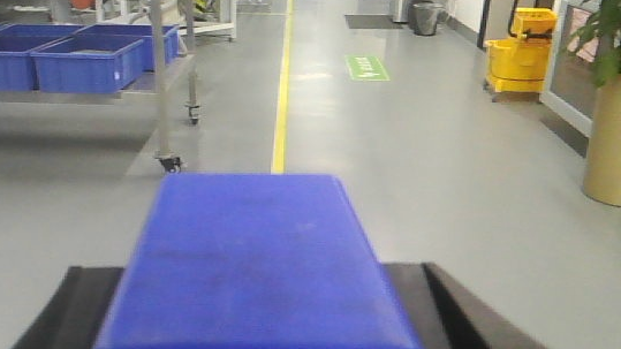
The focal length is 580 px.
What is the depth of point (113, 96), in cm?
236.7
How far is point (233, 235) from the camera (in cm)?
9.3
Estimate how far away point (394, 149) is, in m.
2.754
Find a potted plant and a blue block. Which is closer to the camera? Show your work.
Potted plant: pixel (596, 181), depth ≈ 226.6 cm
Blue block: pixel (256, 327), depth ≈ 7.2 cm
Depths: 7.2 < 226.6
Closer: blue block
